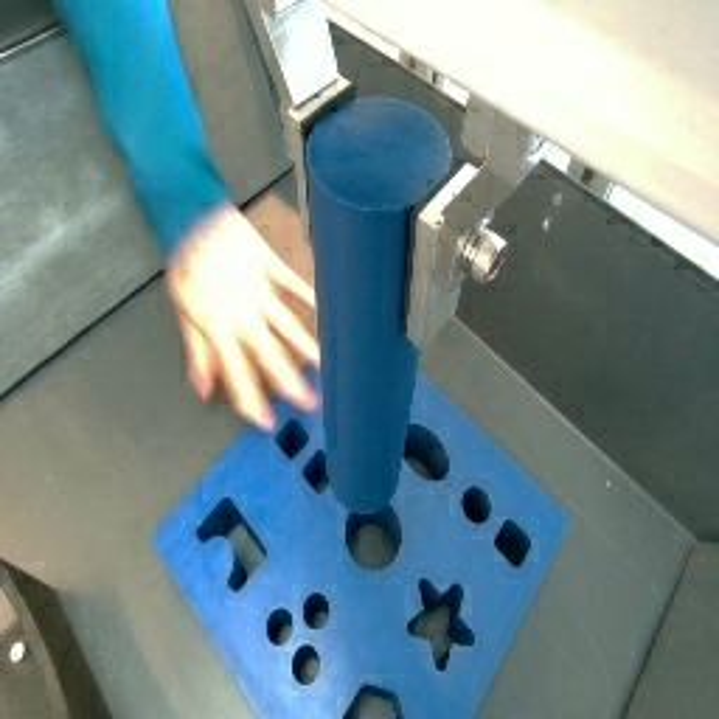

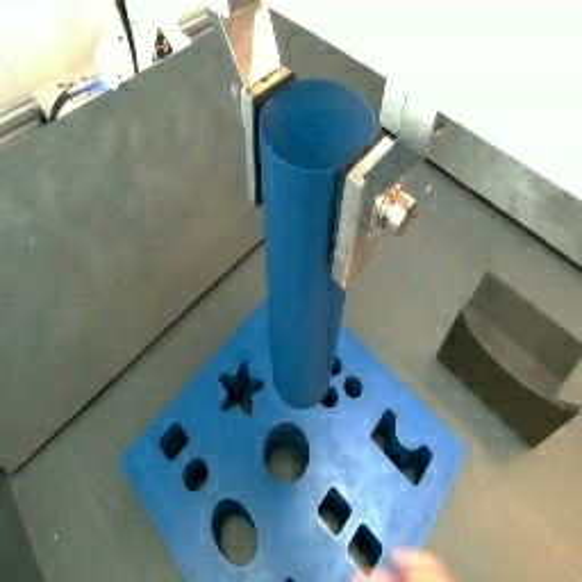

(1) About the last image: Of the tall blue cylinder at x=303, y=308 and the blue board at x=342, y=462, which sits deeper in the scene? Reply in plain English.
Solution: The more distant is the blue board.
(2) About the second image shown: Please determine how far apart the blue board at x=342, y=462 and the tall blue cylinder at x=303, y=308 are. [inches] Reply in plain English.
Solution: The distance is about 8.5 inches.
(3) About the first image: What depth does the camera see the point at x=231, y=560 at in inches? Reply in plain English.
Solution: Estimated at 12.6 inches.
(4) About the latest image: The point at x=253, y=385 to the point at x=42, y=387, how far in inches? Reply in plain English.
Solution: About 9.3 inches, straight-line.
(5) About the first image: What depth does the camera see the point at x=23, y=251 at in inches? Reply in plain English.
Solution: That's 15.6 inches.
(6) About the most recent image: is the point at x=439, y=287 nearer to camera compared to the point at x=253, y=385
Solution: Nope.
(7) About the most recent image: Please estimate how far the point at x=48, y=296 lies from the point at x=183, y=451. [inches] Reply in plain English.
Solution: Roughly 9.0 inches.
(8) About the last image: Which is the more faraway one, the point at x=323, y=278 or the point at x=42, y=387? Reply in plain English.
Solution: Farther: the point at x=42, y=387
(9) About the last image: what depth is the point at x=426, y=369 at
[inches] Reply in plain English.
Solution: Its depth is about 16.5 inches.
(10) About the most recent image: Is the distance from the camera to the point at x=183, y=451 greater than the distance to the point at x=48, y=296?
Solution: Nope.
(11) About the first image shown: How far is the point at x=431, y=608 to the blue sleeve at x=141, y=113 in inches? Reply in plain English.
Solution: Approximately 15.2 inches.
